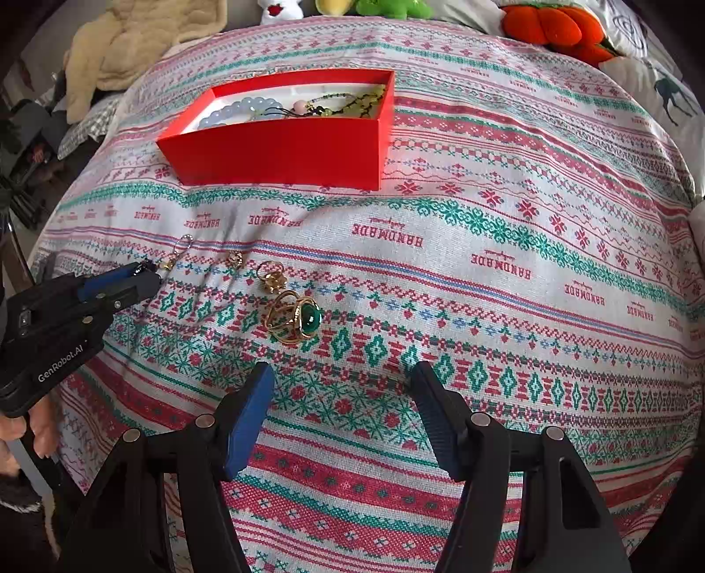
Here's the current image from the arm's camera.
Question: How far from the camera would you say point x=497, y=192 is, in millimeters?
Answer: Roughly 155 millimeters.

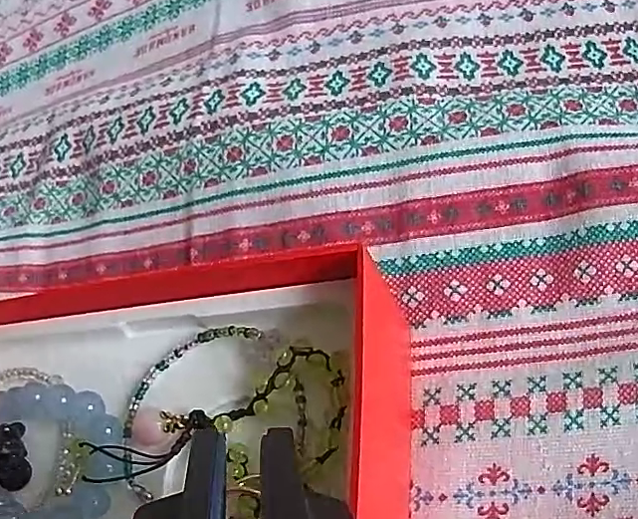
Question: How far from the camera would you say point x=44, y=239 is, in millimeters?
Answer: Roughly 275 millimeters.

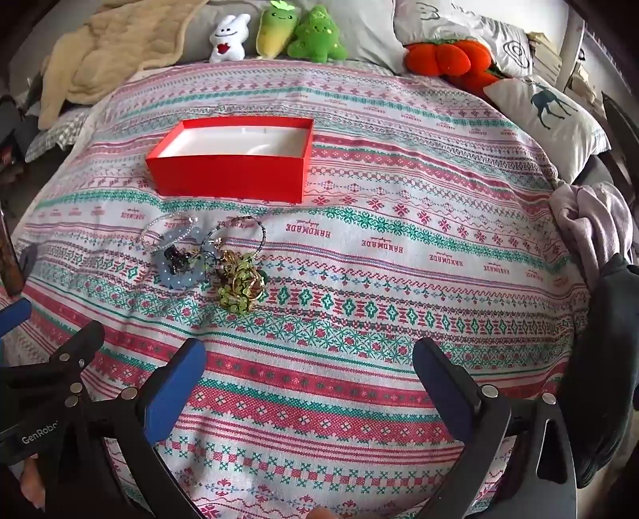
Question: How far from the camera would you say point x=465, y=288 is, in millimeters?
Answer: Roughly 210 millimeters.

